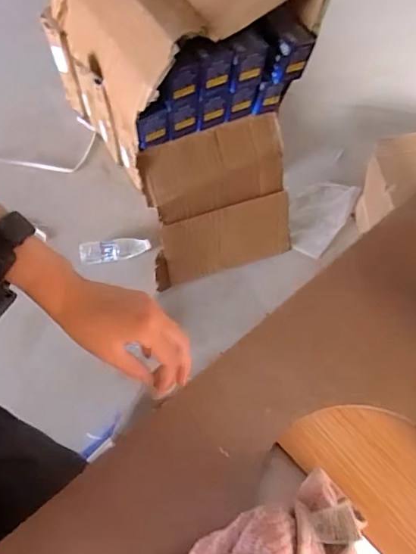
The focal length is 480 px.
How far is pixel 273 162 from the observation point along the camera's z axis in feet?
4.496

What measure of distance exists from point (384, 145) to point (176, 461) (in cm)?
110.6

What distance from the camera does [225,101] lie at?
4.152 ft

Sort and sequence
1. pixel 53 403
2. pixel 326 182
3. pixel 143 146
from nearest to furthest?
pixel 143 146
pixel 53 403
pixel 326 182

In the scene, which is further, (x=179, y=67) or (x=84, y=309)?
(x=179, y=67)

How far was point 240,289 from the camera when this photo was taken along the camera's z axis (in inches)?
56.57

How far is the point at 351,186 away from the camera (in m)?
1.587

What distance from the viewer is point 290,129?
1826 mm

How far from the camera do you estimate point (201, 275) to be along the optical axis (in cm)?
143.3

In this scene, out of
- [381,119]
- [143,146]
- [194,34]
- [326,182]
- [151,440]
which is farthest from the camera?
[381,119]

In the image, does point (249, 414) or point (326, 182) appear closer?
point (249, 414)

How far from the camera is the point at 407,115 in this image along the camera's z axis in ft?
5.771

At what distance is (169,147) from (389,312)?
92.4cm

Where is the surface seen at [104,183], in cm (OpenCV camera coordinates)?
(-35.6, -30.8, 163.3)

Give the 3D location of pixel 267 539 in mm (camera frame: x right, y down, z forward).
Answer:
(43, 193, 339)

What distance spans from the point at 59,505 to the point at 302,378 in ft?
0.842

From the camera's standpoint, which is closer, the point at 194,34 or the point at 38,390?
the point at 194,34

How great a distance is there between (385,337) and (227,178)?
921 millimetres

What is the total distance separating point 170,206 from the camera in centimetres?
127.8

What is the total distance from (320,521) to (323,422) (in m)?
0.094

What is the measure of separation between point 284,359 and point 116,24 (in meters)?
1.029

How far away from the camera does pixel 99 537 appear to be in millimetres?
393

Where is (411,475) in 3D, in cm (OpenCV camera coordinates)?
(18.4, 18.2, 43.5)
